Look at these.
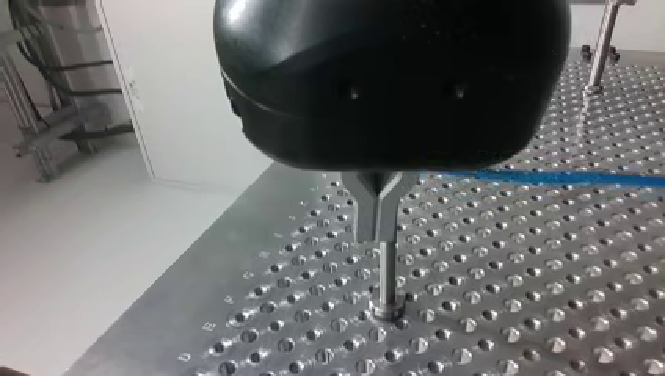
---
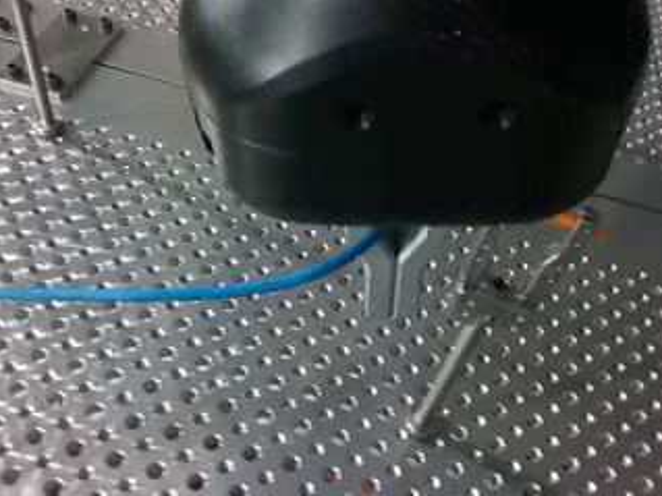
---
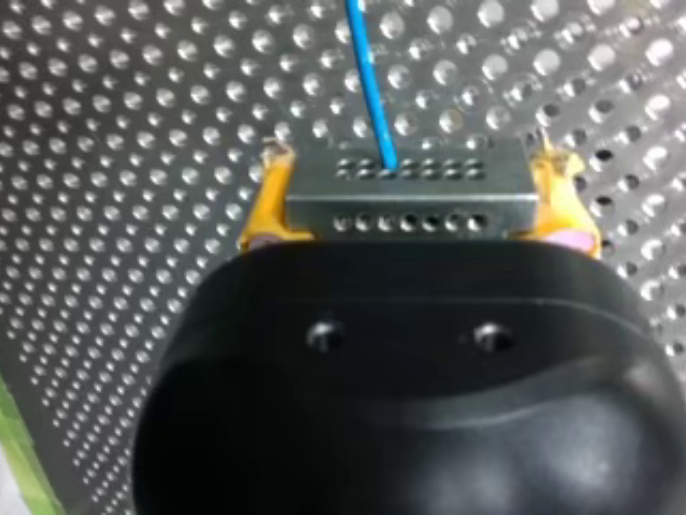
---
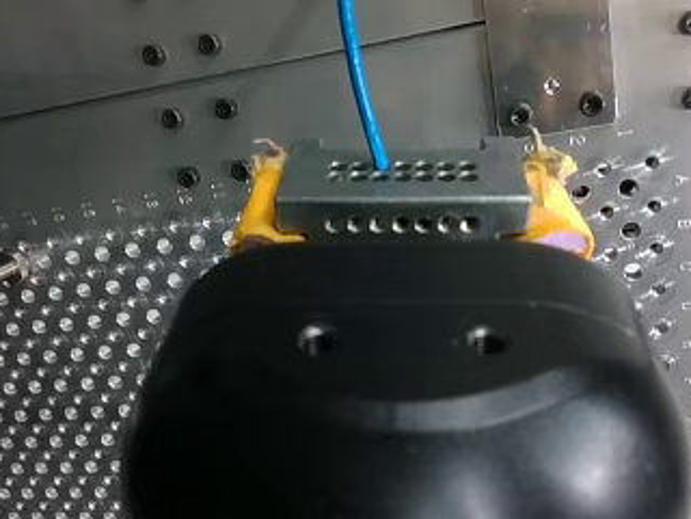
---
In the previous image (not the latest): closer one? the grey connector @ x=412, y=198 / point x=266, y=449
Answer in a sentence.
Point x=266, y=449 is closest.
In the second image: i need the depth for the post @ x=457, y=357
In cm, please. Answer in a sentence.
The post @ x=457, y=357 sits about 28.1cm away.
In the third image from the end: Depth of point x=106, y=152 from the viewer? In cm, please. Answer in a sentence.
I'd say 42.8cm.
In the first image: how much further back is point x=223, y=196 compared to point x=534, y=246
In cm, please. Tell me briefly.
139.7cm, approximately.
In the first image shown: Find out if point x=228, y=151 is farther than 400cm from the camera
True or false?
false
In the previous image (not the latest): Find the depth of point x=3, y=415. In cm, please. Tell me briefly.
Around 52.5cm.
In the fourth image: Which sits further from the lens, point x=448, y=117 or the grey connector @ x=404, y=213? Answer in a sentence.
Point x=448, y=117 is the more distant one.
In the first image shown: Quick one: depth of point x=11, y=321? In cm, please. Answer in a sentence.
I'd estimate 122.2cm.
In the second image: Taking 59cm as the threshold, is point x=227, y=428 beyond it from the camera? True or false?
false
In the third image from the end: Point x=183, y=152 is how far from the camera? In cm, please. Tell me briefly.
About 43.9cm.
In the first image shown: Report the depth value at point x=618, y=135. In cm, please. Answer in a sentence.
The camera is 40.6cm from point x=618, y=135.
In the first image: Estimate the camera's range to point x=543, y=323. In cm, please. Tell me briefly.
About 23.5cm from the camera.
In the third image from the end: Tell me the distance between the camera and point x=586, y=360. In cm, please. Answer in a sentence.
Point x=586, y=360 sits about 37.3cm away.
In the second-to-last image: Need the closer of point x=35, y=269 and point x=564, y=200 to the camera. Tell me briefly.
Point x=564, y=200.
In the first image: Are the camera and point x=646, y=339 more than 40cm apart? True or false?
false
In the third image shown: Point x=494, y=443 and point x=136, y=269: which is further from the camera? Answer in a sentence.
Point x=136, y=269 is further away.
